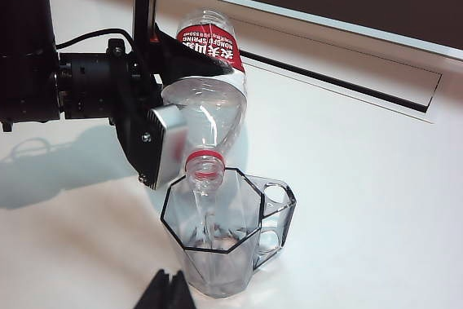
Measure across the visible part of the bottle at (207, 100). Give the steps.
Real span ≈ 6.3 cm
Endpoints: (164, 100), (245, 100)
Span in the image = 245 - 164 = 81 px
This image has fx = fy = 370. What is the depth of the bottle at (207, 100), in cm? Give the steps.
Distance = focal length * real span / span in the image = 370 * 6.3 / 81 = 28.8 cm
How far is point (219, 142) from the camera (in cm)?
27.8
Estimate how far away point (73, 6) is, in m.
0.770
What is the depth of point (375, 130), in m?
0.472
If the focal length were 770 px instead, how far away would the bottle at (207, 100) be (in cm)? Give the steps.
Distance = focal length * real span / span in the image = 770 * 6.3 / 81 = 59.9 cm
